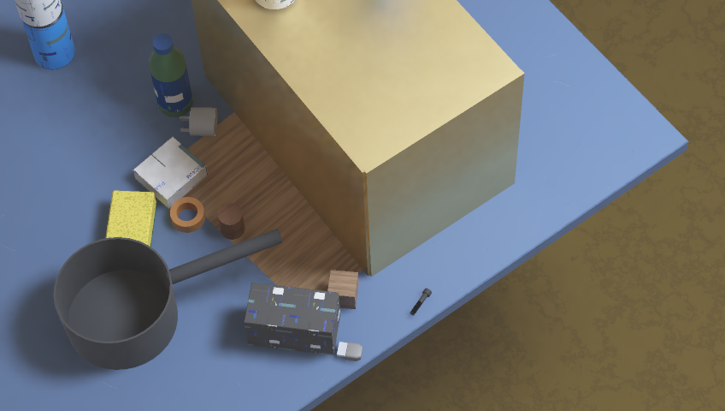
Could you work out the distance between the plug seen at x=350, y=351 and the block seen at x=344, y=287 (feet)? Number only. 0.3
Could you work out the distance between point x=316, y=16 and the charger seen at x=201, y=122 (feet)? Number only. 1.1
Could you work out the distance between the can seen at x=51, y=43 and point x=415, y=2 (feet)? Number only. 2.0
Could you work out the distance between point x=504, y=39 and point x=247, y=318 (feet)? Number only. 2.2
